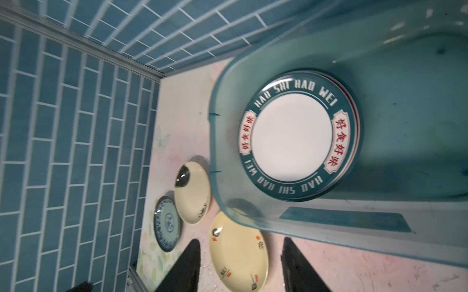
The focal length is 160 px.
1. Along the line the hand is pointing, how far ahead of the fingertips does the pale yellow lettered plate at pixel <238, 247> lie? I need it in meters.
0.155
